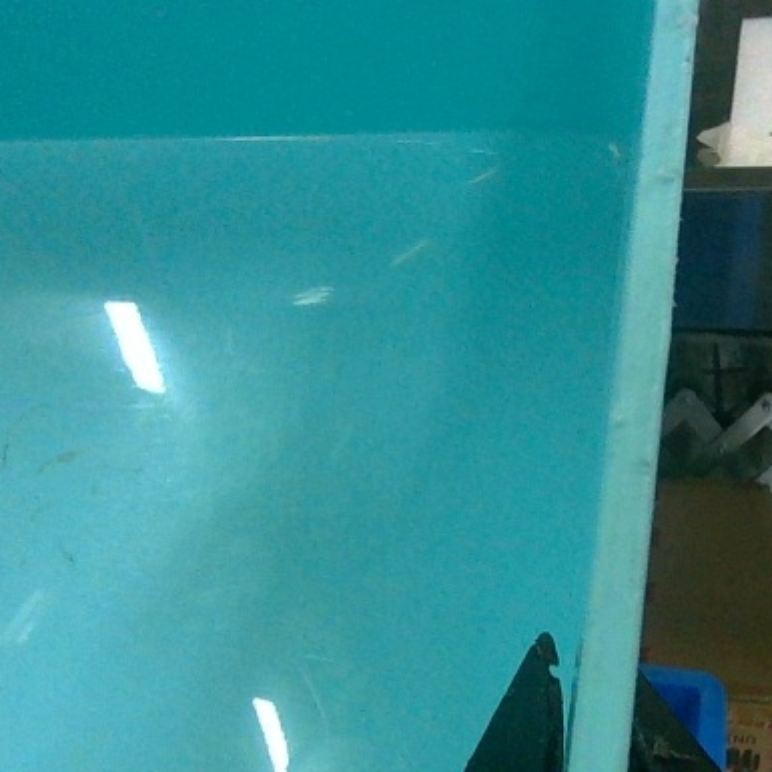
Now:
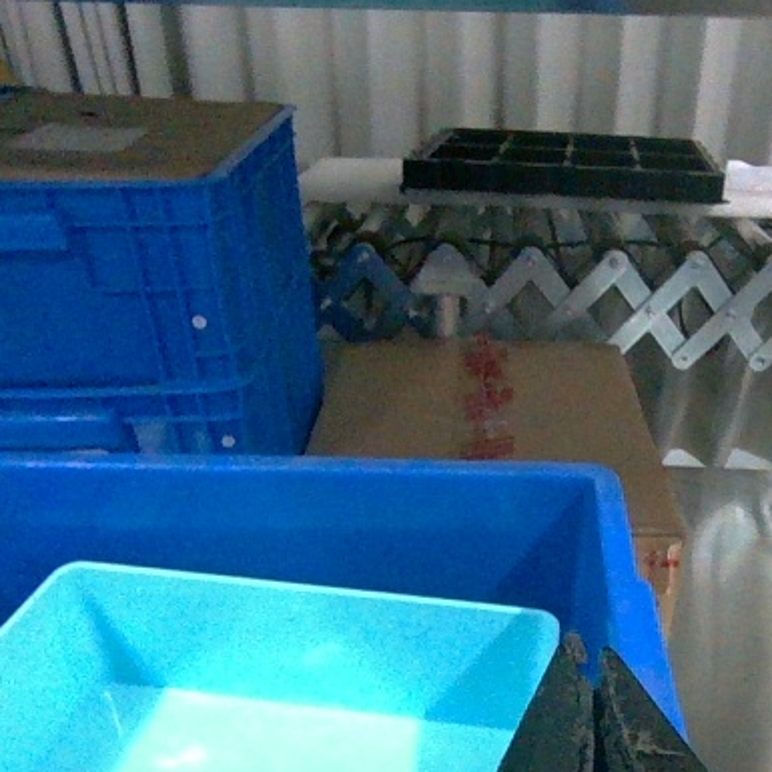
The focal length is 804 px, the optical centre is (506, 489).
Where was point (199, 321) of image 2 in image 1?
hidden
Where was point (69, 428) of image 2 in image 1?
hidden
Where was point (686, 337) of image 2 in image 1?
out of view
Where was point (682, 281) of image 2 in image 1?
out of view
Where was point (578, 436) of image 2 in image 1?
[718, 584]
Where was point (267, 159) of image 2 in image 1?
hidden
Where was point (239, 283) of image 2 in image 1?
hidden
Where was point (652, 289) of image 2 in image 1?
out of view
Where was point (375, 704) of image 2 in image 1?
out of view
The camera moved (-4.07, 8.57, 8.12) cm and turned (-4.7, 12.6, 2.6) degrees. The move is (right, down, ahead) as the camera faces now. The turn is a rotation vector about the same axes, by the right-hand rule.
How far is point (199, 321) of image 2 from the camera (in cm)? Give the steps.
Same point in image 1: hidden, so can't triangulate
Estimated depth ~ 63.8 cm
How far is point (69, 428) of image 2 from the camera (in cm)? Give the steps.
Same point in image 1: hidden, so can't triangulate
Estimated depth ~ 65.5 cm
